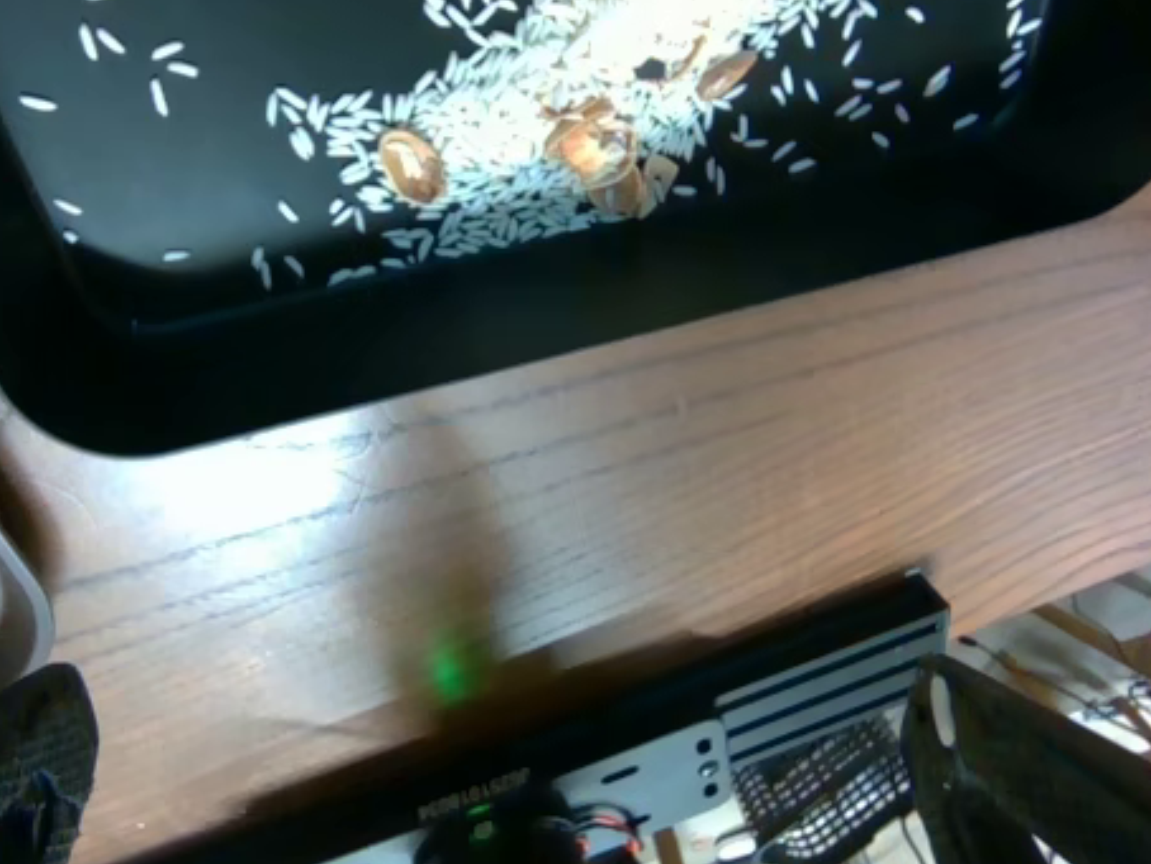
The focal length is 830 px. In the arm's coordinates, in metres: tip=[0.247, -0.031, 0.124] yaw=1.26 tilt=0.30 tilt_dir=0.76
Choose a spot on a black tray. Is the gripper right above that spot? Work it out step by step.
Black tray: pixel (148, 355)
Spot straight below the gripper: (345, 293)
Error right in the picture: about -0.049 m
Error up in the picture: about -0.011 m
Picture right, in the arm's axes = (cos(yaw), sin(yaw)) = (cos(1.26), sin(1.26)) = (0.306, 0.952)
Picture up, in the arm's axes = (-sin(yaw), cos(yaw)) = (-0.952, 0.306)
Move = error right * picture right + error up * picture up = -0.049 * (0.306, 0.952) + (-0.011) * (-0.952, 0.306) = (-0.005, -0.050) m
New position = tip + move = (0.247, -0.031) + (-0.005, -0.050) = (0.242, -0.081) m
Distance to move = sqrt((-0.005)^2 + (-0.050)^2) = 0.050 m
Lined up (within 0.02 m)? 0.050 >= 0.02, so no
